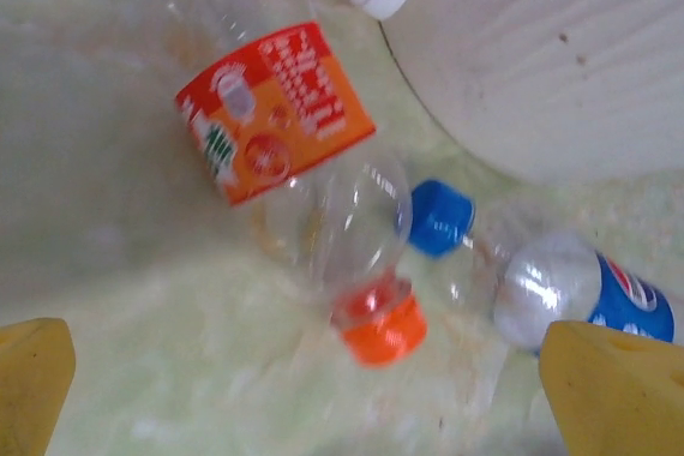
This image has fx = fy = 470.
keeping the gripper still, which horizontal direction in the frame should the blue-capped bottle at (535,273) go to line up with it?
left

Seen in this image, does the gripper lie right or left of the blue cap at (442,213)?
left

